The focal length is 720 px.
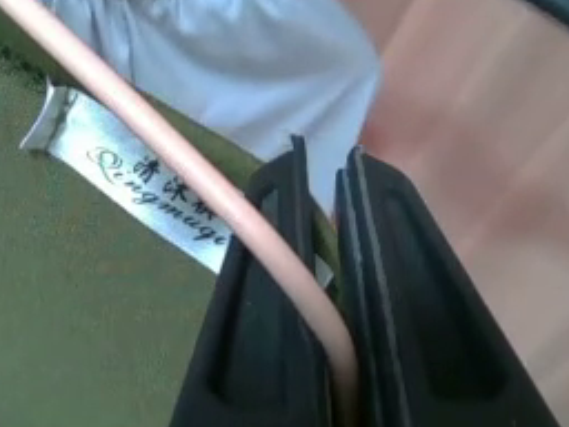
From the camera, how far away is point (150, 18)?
1.549ft

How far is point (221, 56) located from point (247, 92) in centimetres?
4.2

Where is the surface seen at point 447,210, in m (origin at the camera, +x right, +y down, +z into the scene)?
(0.187, -0.004, 0.820)

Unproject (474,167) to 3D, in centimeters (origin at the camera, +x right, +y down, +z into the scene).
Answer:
(20.7, -4.9, 78.0)

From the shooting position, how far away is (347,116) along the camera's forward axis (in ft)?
1.96

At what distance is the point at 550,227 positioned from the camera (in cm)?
78.7

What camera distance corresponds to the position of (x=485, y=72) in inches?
28.30

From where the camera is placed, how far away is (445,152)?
782 millimetres

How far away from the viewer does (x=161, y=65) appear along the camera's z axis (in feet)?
1.65

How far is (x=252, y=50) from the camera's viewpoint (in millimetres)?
514

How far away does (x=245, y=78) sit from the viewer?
53.6 cm

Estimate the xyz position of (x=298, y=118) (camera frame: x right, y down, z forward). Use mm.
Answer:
(13, -76, 580)

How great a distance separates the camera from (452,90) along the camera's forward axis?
740mm
